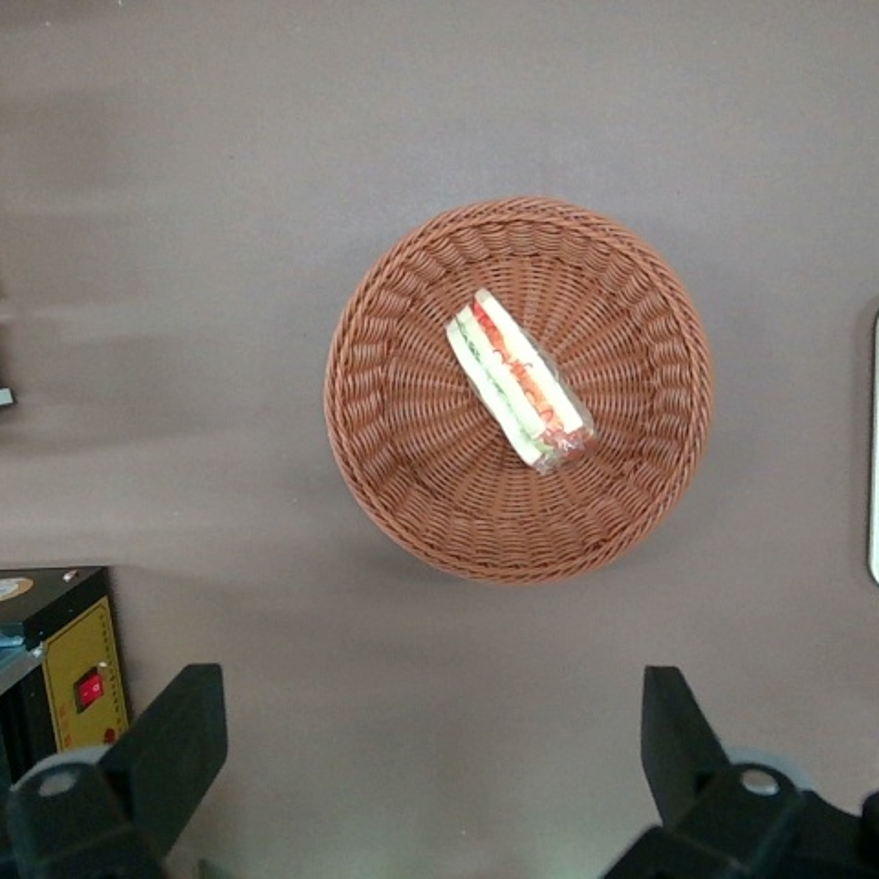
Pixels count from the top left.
In which direction and by how much should the end effector translate sideways to align with the round reddish-brown wicker basket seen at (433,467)?
[A] left 0.03 meters
[B] right 0.03 meters
[A] left 0.03 meters
After going 0.3 meters forward, am I still short of the round reddish-brown wicker basket?
[A] No
[B] Yes
[B] Yes
